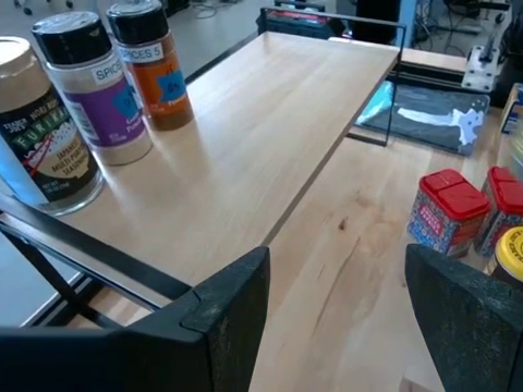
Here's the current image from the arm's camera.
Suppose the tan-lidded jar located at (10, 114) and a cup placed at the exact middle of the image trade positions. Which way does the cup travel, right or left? left
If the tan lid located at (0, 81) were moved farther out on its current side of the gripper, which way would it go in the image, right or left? left
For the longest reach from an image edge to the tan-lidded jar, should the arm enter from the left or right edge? right
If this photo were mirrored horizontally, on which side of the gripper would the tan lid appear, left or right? right
